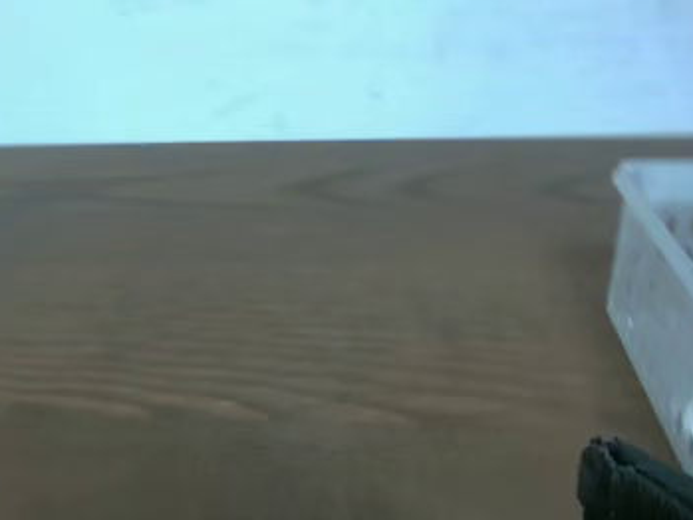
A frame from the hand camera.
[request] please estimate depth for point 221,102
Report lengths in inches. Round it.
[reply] 23
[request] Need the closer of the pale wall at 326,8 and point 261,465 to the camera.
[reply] point 261,465
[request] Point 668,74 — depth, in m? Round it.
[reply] 0.58
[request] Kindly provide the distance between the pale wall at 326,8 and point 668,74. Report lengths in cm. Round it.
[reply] 30
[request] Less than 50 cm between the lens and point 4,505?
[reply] yes
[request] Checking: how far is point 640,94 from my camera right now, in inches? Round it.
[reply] 23
